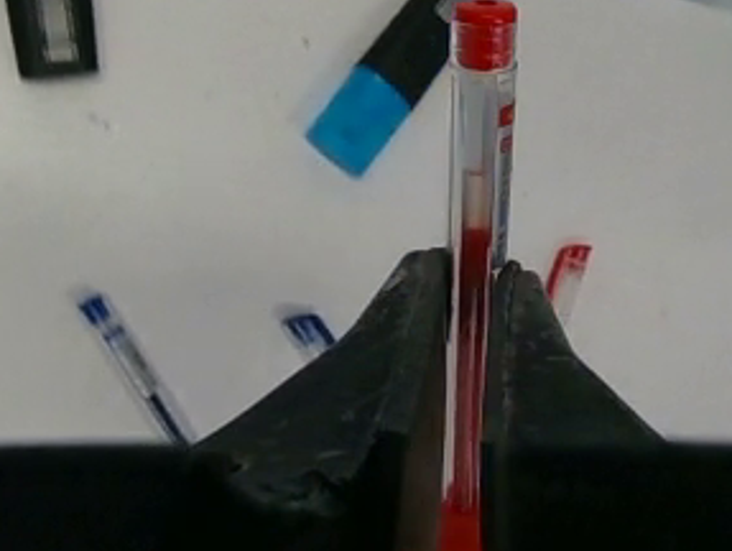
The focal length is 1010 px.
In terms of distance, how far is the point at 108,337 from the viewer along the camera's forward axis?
347mm

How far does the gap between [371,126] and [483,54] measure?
243 millimetres

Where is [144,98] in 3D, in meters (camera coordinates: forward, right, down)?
(0.346, -0.073, -0.060)

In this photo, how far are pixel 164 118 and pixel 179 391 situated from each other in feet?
0.31

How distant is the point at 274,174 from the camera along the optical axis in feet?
1.20

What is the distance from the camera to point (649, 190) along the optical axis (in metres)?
0.43

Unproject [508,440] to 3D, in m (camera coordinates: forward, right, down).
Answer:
(0.082, 0.012, 0.013)

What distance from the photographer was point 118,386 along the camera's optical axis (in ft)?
1.16

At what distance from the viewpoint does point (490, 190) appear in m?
0.13

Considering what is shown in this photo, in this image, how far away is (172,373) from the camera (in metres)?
0.36

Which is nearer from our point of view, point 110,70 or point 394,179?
point 110,70

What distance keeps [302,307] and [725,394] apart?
8.19 inches

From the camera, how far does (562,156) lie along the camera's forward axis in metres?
0.41

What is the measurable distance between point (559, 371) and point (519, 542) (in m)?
0.07

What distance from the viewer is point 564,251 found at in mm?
410

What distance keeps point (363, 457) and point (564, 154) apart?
0.35m

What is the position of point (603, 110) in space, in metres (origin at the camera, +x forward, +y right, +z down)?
(0.414, 0.101, -0.070)

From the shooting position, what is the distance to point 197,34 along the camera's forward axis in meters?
0.35

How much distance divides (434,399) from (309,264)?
0.882 feet
